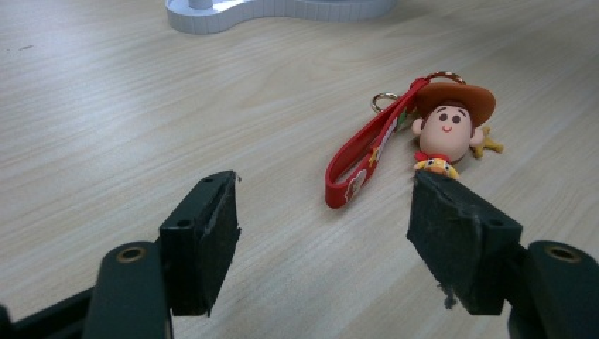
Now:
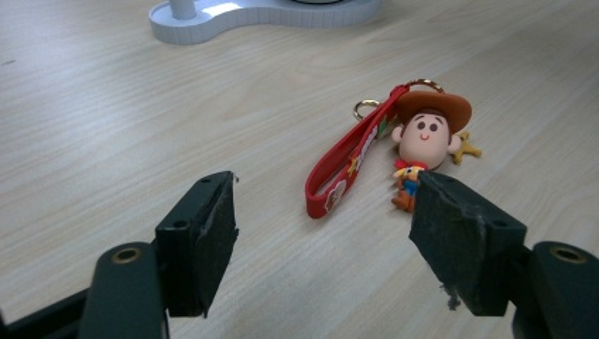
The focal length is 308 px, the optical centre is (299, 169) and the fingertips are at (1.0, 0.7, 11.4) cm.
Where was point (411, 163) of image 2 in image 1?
[433, 155]
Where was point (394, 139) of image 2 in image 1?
[415, 131]
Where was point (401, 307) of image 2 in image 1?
[423, 299]
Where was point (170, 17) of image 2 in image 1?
[186, 6]
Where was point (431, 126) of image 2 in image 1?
[454, 118]
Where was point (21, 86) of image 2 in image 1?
[39, 71]
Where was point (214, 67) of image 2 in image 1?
[230, 56]
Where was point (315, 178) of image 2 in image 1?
[335, 167]
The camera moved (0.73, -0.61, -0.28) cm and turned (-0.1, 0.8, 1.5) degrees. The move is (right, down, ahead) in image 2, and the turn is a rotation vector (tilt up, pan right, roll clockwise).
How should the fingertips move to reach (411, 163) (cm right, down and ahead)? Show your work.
Same point in image 1: (433, 155)
Lens distortion: small
Without the rotation = (433, 155) rotated by (0.1, -0.8, -1.5) degrees = (428, 151)
Disparity in x = 428 − 411 = 17 px
Pixels from centre = 428 − 299 = 129 px
Depth = (focal length × move right − pixels from centre × move ahead) / disparity = (308 × 0.73 − 129 × (-0.28)) / 17 = (224.84 − (-36.12)) / 17 = 260.96 / 17 = 15.4 cm
Right of the camera = (x − centre x) × depth / focal length = (411 − 299) × 15.4 / 308 = 5.6 cm
Down from the camera = (y − centre y) × depth / focal length = (163 − 169) × 15.4 / 308 = -0.3 cm
From the fingertips = (right, down, depth) − fingertips = (5.6, -0.3, 15.4) − (1.0, 0.7, 11.4) = (4.6, -1.0, 4.0) cm
Is that point where the fingertips would close? no
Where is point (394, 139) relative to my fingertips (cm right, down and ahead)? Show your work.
Same point in image 1: (415, 131)
Lens distortion: small
Without the rotation = (415, 131) rotated by (0.1, -0.8, -1.5) degrees = (409, 128)
Disparity in x = 409 − 394 = 15 px
Pixels from centre = 409 − 299 = 110 px
Depth = (focal length × move right − pixels from centre × move ahead) / disparity = (308 × 0.73 − 110 × (-0.28)) / 15 = (224.84 − (-30.8)) / 15 = 255.64 / 15 = 17.0 cm
Right of the camera = (x − centre x) × depth / focal length = (394 − 299) × 17.0 / 308 = 5.2 cm
Down from the camera = (y − centre y) × depth / focal length = (139 − 169) × 17.0 / 308 = -1.7 cm
From the fingertips = (right, down, depth) − fingertips = (5.2, -1.7, 17.0) − (1.0, 0.7, 11.4) = (4.2, -2.4, 5.6) cm
Is that point where the fingertips would close? no
